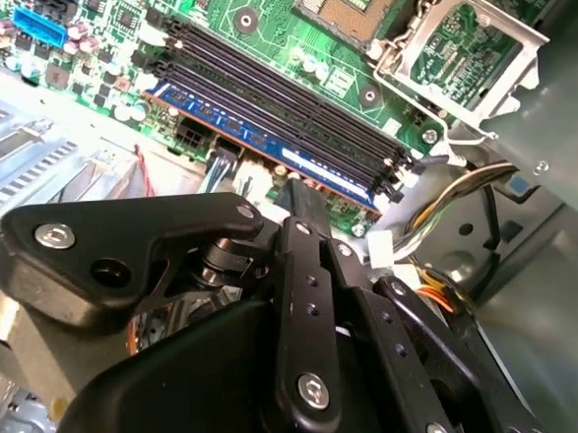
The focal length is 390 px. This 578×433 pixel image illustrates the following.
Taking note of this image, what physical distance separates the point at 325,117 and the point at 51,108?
15.9 cm

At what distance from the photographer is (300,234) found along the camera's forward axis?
11.7cm

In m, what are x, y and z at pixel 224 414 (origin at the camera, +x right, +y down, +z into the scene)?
(-0.010, 0.031, 0.060)

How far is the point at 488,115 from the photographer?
194 millimetres

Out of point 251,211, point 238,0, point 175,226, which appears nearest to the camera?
point 175,226

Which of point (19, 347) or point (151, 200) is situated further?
point (151, 200)

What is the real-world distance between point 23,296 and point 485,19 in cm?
21.0

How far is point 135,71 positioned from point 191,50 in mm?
34

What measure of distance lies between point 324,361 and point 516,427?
4.6 centimetres

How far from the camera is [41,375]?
2.45 inches

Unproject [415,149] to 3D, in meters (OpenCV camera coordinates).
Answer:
(0.074, -0.040, 0.229)

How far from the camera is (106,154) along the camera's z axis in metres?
0.222

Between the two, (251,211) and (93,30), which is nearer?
(251,211)

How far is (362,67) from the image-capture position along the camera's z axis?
205 millimetres

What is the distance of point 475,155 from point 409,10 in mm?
92

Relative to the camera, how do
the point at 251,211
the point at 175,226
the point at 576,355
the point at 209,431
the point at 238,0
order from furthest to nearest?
1. the point at 576,355
2. the point at 238,0
3. the point at 251,211
4. the point at 175,226
5. the point at 209,431

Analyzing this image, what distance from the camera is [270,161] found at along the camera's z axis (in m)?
0.220

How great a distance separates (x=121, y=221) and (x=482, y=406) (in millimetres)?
88

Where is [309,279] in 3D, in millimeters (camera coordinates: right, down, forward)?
(5, 16, 96)

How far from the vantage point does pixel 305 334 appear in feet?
0.248

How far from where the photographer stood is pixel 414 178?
0.721 feet

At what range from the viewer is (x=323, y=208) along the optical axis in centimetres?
15.0

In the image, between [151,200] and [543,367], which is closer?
[151,200]
